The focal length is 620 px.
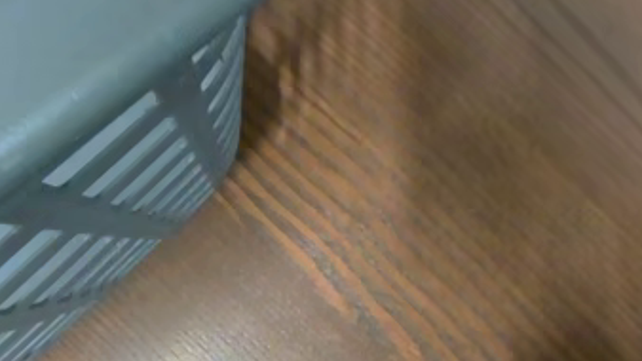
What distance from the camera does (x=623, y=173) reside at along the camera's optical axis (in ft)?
1.137

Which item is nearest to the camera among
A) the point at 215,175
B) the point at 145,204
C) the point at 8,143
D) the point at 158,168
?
the point at 8,143

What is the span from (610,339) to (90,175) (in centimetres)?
29.9

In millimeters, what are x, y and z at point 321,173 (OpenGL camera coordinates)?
(2, 4, -346)

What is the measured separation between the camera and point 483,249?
338 millimetres

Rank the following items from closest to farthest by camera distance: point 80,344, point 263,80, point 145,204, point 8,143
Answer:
point 8,143
point 145,204
point 80,344
point 263,80

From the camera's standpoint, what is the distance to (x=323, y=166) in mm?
347

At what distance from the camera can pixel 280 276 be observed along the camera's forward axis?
0.335m

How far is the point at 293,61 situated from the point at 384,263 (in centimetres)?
12.5

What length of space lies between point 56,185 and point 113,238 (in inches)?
3.30

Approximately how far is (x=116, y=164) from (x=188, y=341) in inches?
7.94

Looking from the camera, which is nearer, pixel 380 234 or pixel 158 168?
pixel 158 168

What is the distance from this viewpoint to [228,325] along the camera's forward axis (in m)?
0.331

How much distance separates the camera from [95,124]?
0.303 feet

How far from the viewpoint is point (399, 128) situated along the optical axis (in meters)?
0.351

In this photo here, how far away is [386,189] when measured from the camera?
34.5 centimetres

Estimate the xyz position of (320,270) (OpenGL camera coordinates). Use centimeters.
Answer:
(0.1, -4.8, -33.6)

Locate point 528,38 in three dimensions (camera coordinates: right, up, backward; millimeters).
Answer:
(127, 87, -362)

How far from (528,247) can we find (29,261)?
10.23 inches

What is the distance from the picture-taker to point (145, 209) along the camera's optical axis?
0.214 m

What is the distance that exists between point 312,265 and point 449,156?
98 mm

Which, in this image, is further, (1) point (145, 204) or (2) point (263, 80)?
(2) point (263, 80)

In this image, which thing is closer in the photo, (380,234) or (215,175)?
(215,175)
